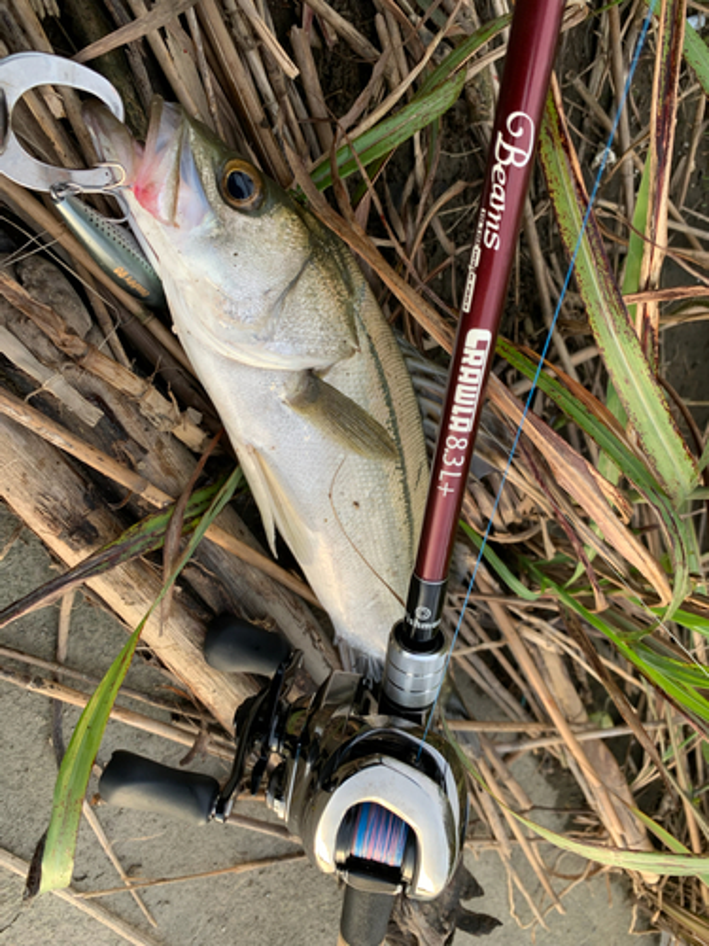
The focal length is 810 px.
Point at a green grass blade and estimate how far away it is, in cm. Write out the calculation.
Location: (97, 725)
Opposite edges: (29, 892), (237, 468)
Size in pixels = sqrt((237 - 29)^2 + (892 - 468)^2) = 472 px
Physical size: about 20.0 cm
Depth = focal length * physical size / size in pixels = 810 * 20.0 / 472 = 34.3 cm
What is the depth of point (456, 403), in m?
0.287
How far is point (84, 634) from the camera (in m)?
0.436
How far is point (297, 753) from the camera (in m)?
0.313
